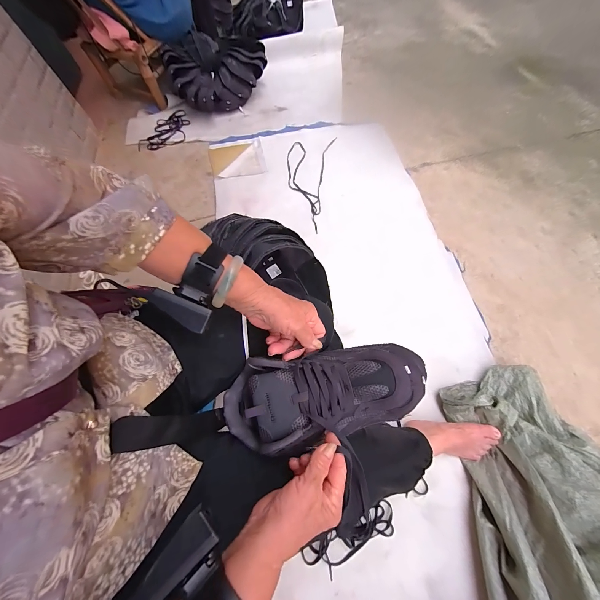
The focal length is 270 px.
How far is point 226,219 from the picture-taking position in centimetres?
59.6

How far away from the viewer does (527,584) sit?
48.2cm

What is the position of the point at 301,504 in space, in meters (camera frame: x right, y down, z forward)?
(0.002, 0.192, 0.255)

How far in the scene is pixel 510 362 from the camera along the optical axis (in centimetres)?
73.4

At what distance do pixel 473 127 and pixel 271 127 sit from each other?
0.879 meters

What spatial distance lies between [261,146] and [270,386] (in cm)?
114.5

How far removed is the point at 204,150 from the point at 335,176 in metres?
0.611

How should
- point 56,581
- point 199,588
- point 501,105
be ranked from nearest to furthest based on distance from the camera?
point 56,581
point 199,588
point 501,105

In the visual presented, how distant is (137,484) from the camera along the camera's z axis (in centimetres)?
26.2

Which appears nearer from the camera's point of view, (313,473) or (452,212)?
(313,473)

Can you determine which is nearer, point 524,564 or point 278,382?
point 278,382

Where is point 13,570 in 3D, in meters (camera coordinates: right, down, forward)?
(-0.149, 0.140, 0.141)

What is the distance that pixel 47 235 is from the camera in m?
0.222

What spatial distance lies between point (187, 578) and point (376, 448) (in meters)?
0.311

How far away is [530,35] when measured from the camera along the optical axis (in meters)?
1.341

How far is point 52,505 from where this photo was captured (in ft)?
0.534

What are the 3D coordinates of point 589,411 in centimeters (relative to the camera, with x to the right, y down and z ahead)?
(73.0, 28.1, 68.3)

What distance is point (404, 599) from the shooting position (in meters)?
0.553

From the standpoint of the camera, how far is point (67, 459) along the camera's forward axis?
0.178 m

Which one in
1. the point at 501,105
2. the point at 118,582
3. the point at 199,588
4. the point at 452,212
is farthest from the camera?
the point at 501,105

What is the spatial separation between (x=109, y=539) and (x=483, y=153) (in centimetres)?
147.2

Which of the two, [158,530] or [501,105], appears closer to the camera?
[158,530]

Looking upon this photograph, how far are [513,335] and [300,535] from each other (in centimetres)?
80.2
